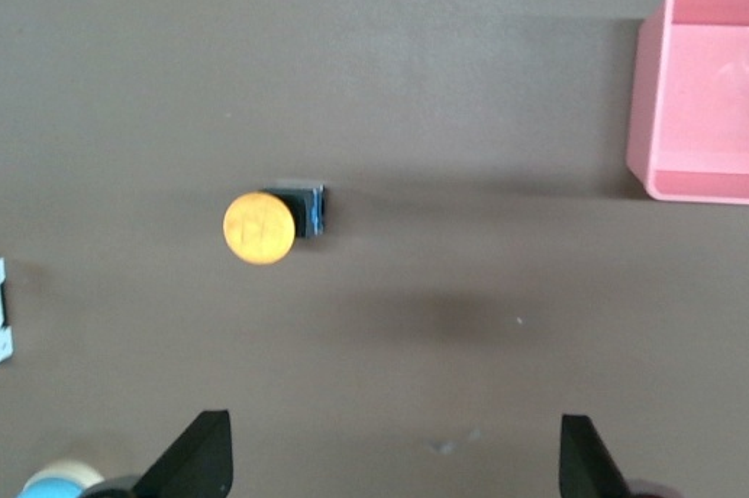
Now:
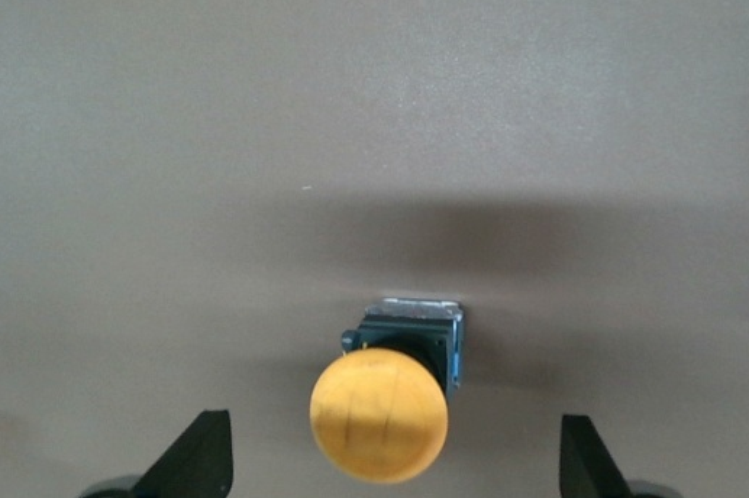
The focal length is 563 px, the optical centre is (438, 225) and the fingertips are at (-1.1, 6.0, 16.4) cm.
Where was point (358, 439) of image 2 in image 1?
[247, 239]
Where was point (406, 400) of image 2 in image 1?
[271, 217]
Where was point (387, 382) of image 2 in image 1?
[261, 207]
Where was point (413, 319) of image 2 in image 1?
[291, 190]
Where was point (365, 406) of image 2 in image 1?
[251, 220]
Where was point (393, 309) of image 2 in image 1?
[281, 187]
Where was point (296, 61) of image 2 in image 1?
[219, 36]
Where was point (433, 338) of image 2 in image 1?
[299, 196]
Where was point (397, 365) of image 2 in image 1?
[267, 200]
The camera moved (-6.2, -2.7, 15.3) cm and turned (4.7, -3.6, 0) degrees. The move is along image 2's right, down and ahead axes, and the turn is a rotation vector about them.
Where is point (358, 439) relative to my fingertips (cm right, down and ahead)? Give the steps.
In image 1: (247, 239)
Lens distortion: small
Corrected for the turn = (247, 239) rotated by (-4.7, 3.6, 0) degrees = (285, 285)
Disparity in y = 285 - 439 = -154 px
Pixels from centre = 285 - 225 = 60 px
Depth = (focal length * move down - pixels from centre * move ahead) / disparity = (563 * (-2.7) - 60 * 15.3) / (-154) = (-1520.1 - 918) / (-154) = -2438.1 / (-154) = 15.8 cm
Right of the camera = (x - centre x) * depth / focal length = (358 - 438) * 15.8 / 563 = -2.2 cm
Down from the camera = (y - centre y) * depth / focal length = (439 - 225) * 15.8 / 563 = 6.0 cm
From the fingertips = (right, down, depth) - fingertips = (-2.2, 6.0, 15.8) - (-1.1, 6.0, 16.4) = (-1.1, 0.0, -0.6) cm
Is that point where the fingertips would close? yes
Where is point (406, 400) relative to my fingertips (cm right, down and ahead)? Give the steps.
In image 1: (271, 217)
Lens distortion: small
Corrected for the turn = (271, 217) rotated by (-4.7, 3.6, 0) degrees = (309, 263)
Disparity in y = 263 - 400 = -137 px
Pixels from centre = 263 - 225 = 38 px
Depth = (focal length * move down - pixels from centre * move ahead) / disparity = (563 * (-2.7) - 38 * 15.3) / (-137) = (-1520.1 - 581.4) / (-137) = -2101.5 / (-137) = 15.3 cm
Right of the camera = (x - centre x) * depth / focal length = (406 - 438) * 15.3 / 563 = -0.9 cm
Down from the camera = (y - centre y) * depth / focal length = (400 - 225) * 15.3 / 563 = 4.8 cm
From the fingertips = (right, down, depth) - fingertips = (-0.9, 4.8, 15.3) - (-1.1, 6.0, 16.4) = (0.2, -1.2, -1.1) cm
Is that point where the fingertips would close? maybe
